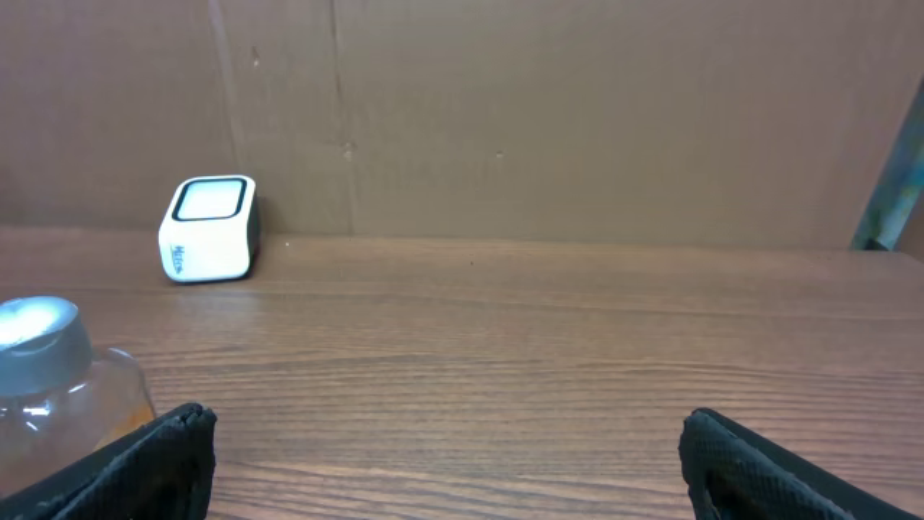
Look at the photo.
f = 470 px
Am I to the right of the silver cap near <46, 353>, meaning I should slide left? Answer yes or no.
Yes.
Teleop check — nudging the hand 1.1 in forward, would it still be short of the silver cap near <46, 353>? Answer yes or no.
Yes.
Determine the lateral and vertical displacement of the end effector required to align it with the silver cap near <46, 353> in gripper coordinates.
Left 5.8 in, then down 1.1 in.
